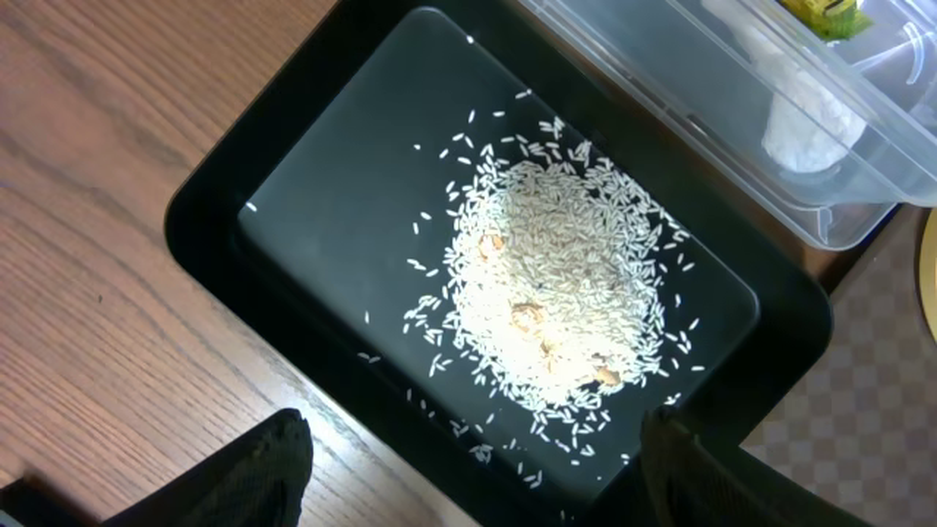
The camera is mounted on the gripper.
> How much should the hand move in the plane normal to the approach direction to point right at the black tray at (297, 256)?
left: 9.2 centimeters; down: 3.6 centimeters
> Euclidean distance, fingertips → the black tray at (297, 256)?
18.6 centimeters
